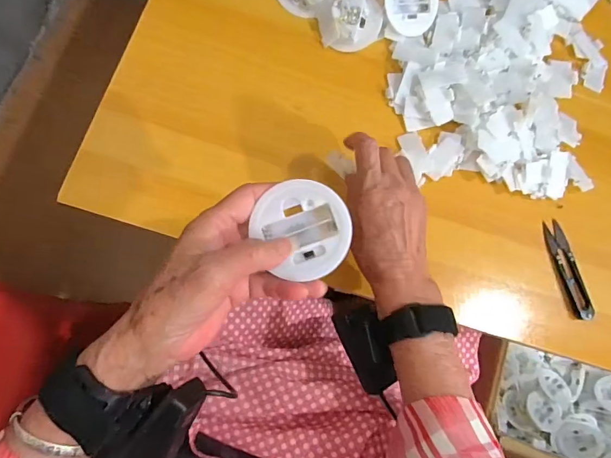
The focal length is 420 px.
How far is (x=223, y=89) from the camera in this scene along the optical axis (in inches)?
17.51

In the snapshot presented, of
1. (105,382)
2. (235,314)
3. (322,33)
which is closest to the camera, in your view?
(105,382)

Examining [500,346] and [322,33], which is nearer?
[322,33]

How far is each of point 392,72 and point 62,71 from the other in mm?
796

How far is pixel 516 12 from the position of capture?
470 mm

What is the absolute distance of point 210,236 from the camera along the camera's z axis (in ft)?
0.854

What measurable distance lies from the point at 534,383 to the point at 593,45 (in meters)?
0.573

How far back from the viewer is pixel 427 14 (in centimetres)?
46.9

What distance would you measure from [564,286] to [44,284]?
0.969 metres

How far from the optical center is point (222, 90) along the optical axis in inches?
17.49

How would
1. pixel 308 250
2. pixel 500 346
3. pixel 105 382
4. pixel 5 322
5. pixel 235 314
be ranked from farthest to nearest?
pixel 500 346
pixel 5 322
pixel 235 314
pixel 308 250
pixel 105 382

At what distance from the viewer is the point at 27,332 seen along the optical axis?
539mm

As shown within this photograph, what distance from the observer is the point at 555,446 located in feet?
2.426

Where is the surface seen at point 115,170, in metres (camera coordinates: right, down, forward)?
(-0.179, -0.055, 0.392)

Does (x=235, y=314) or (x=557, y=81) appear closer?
(x=235, y=314)

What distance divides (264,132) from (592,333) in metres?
0.429

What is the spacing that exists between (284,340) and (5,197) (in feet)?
2.527

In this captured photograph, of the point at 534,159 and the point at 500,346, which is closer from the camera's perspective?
the point at 534,159

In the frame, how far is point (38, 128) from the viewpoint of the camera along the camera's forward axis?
89.6 cm

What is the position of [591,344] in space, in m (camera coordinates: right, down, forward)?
(0.323, 0.131, 0.479)

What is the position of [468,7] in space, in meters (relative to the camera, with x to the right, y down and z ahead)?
(0.181, -0.246, 0.471)

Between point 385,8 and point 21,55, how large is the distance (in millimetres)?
839

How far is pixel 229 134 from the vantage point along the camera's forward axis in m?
0.415
